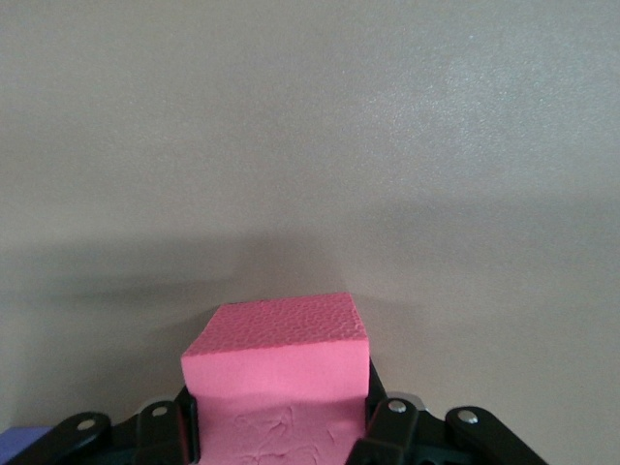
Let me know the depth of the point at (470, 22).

approximately 158 mm

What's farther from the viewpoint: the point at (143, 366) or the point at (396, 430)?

the point at (143, 366)

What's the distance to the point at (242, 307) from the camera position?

approximately 164 mm

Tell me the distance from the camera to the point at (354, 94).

approximately 162 mm

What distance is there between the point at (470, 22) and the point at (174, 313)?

approximately 184 mm

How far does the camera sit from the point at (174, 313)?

approximately 176 mm

